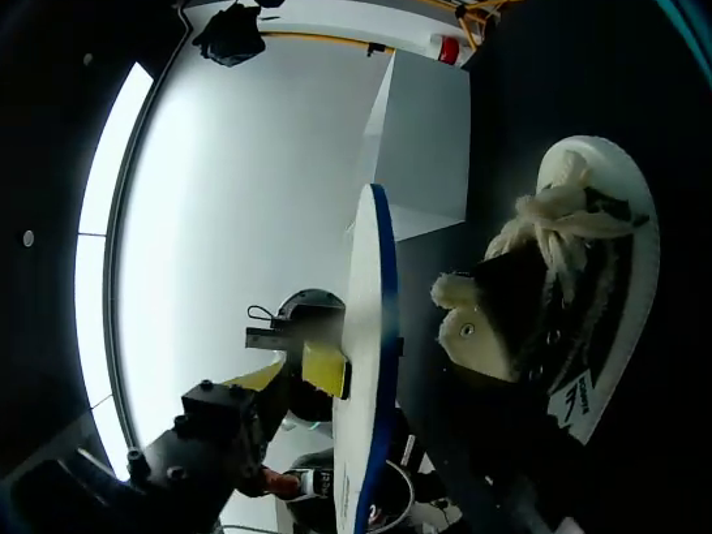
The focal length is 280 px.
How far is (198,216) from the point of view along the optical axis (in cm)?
152.7

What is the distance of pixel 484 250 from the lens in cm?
31.1

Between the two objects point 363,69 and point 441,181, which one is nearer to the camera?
point 441,181

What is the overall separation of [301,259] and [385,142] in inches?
51.48

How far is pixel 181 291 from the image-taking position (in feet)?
5.057

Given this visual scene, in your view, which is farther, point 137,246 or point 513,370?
point 137,246

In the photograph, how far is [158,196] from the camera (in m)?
1.490

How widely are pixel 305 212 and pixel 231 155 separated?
0.637 metres

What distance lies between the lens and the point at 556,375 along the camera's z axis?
102 millimetres

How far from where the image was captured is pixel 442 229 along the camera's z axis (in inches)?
17.60

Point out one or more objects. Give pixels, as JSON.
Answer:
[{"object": "insole", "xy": [361, 390]}]

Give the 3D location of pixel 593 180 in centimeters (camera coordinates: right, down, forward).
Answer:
(12.8, -4.8, 10.1)

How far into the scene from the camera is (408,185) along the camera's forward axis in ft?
1.180

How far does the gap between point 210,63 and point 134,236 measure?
55.82 inches

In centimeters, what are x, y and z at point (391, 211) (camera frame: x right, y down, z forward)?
(5.2, -8.2, 39.7)

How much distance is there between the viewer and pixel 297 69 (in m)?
1.496

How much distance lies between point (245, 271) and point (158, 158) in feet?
3.622

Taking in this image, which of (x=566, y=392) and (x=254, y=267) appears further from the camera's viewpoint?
(x=254, y=267)
